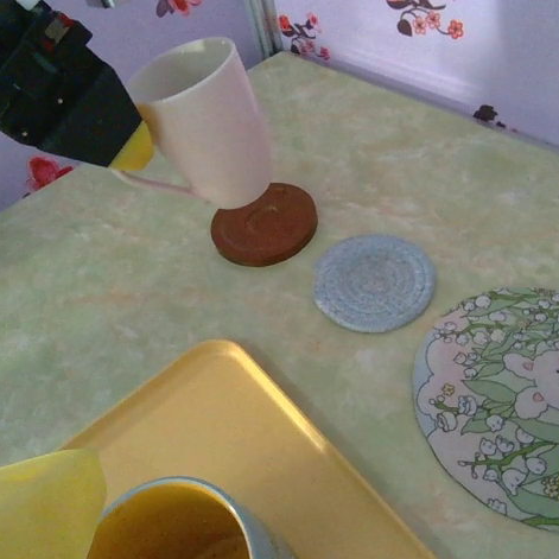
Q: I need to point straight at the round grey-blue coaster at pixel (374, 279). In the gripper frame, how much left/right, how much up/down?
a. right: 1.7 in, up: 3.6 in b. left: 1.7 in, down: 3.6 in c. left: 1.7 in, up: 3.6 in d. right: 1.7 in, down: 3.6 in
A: d
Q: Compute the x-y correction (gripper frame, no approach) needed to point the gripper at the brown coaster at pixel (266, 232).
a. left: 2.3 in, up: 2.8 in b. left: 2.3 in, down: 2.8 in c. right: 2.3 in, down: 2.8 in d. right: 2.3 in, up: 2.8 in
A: b
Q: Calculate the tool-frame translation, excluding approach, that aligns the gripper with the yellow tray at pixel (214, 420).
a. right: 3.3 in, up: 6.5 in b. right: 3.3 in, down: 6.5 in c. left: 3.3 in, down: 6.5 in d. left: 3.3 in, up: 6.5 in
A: c
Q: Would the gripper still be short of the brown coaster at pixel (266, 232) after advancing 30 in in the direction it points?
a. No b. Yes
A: a
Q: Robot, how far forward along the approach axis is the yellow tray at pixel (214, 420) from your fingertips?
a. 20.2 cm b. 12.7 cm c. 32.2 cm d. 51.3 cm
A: a
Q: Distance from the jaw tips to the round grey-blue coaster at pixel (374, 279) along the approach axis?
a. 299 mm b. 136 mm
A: a
